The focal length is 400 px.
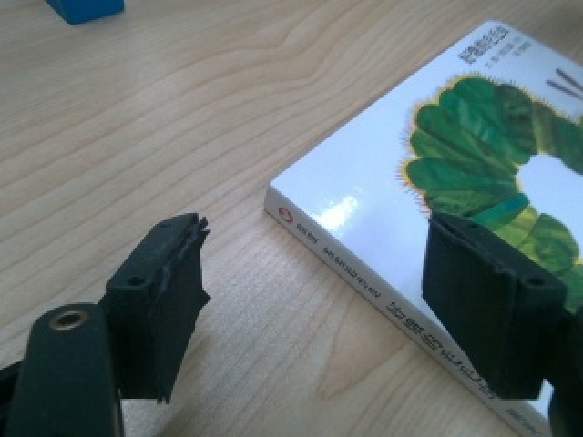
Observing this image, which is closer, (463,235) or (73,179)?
(463,235)

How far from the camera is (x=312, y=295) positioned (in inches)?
5.08

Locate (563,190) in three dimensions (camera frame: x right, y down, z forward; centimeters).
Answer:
(10.2, -1.1, 15.2)

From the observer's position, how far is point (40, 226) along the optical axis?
12.3 centimetres

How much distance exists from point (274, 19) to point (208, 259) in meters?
0.143

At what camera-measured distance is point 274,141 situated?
16.1 centimetres

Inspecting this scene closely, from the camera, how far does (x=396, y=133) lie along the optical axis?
0.504ft

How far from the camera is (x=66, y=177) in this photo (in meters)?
0.134

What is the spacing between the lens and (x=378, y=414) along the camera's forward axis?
114mm

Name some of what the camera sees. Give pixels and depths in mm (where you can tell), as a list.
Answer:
- blue book (84, 6)
- picture book (469, 182): 146 mm

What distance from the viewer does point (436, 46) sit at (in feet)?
0.724

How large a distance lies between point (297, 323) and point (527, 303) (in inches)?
2.71

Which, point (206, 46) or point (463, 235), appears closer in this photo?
point (463, 235)

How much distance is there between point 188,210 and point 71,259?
40 mm

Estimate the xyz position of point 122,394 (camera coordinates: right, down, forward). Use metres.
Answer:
(-0.028, 0.029, 0.064)

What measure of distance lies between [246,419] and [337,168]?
3.31 inches

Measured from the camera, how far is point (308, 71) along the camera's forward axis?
18.9 cm
